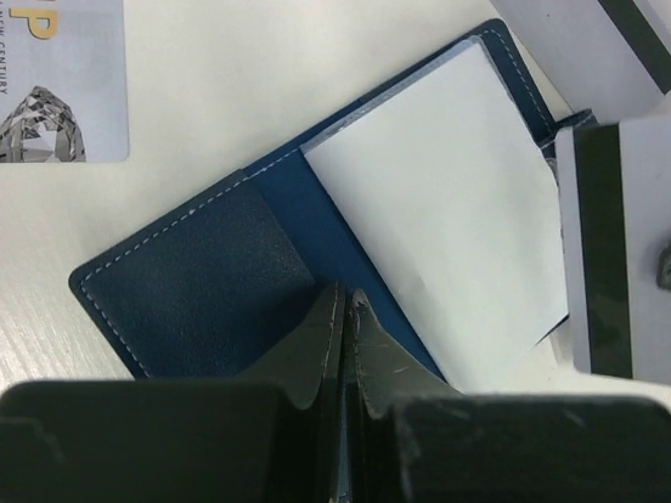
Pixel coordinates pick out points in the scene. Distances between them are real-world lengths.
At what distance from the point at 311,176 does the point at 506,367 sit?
90mm

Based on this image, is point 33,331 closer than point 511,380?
Yes

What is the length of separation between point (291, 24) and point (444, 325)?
108 mm

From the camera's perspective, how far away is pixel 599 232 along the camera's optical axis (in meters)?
0.148

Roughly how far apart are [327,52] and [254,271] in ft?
0.242

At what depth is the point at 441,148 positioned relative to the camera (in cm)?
14.6

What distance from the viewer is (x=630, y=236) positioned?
142 millimetres

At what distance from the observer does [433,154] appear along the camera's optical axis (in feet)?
0.479

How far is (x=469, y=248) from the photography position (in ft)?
0.497

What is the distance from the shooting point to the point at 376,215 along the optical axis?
0.146 meters

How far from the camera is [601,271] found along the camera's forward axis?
0.493ft

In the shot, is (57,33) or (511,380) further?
(511,380)

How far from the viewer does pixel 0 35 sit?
131mm

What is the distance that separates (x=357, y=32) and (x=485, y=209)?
0.233ft

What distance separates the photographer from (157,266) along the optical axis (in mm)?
135

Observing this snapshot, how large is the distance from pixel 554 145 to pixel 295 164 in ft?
0.283

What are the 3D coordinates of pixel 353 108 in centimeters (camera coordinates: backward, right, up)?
(-15.2, 0.6, 4.6)

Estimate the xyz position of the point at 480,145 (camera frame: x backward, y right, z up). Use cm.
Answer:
(-14.9, 4.6, 3.4)

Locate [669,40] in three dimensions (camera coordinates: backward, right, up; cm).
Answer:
(-17.9, 12.9, 8.2)

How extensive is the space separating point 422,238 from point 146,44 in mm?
102
